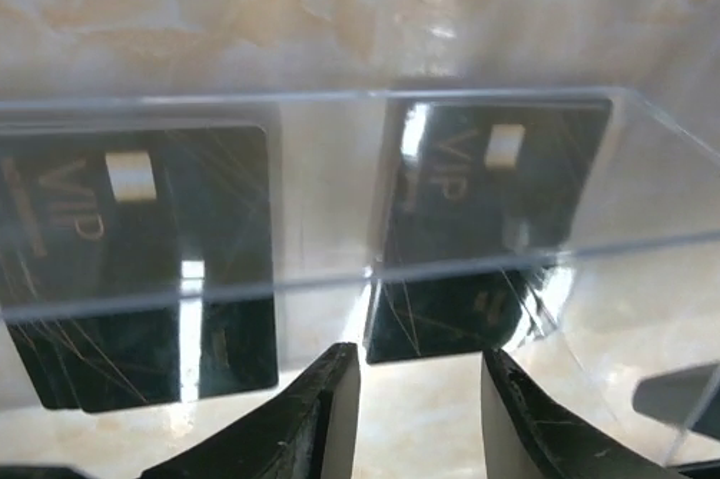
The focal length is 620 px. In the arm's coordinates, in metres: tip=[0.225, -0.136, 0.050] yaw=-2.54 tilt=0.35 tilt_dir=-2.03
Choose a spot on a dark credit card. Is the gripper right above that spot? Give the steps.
Dark credit card: at (108, 213)
Where the gripper would land: (375, 272)
Error right in the image ≈ -0.061 m
Error up in the image ≈ 0.032 m
Image right, in the arm's axes = (cos(yaw), sin(yaw)) = (cos(-2.54), sin(-2.54)) = (-0.824, -0.566)
Image up, in the arm's axes = (-sin(yaw), cos(yaw)) = (0.566, -0.824)
Move = error right × image right + error up × image up = -0.061 × (-0.824, -0.566) + 0.032 × (0.566, -0.824) = (0.068, 0.008) m
Target = tip + move = (0.225, -0.136) + (0.068, 0.008) = (0.293, -0.128) m
Length of the move = √(0.068² + 0.008²) = 0.068 m
Lined up (within 0.02 m)? 0.068 ≥ 0.02, so no
